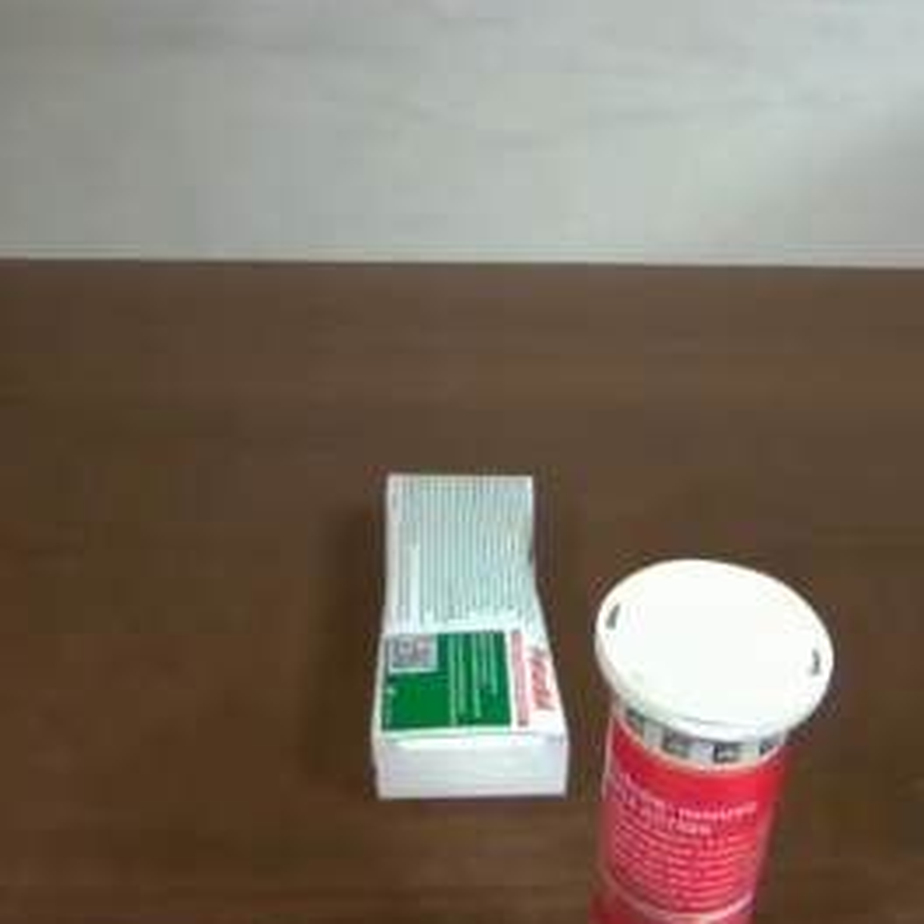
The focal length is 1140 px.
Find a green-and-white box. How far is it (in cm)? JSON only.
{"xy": [470, 726], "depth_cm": 29.5}
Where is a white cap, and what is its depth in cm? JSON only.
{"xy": [712, 635], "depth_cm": 16.4}
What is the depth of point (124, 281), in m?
0.599
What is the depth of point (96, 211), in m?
0.611
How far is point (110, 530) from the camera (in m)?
0.413
